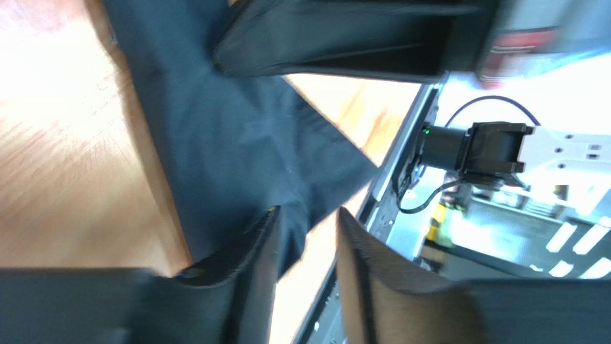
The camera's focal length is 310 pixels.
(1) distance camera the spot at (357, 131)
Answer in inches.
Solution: 10.7 in
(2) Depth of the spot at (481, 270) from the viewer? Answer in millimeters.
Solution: 3771 mm
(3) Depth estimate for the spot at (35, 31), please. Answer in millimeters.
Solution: 75 mm
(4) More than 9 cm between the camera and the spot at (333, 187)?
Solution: yes
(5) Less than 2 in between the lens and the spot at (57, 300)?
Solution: yes
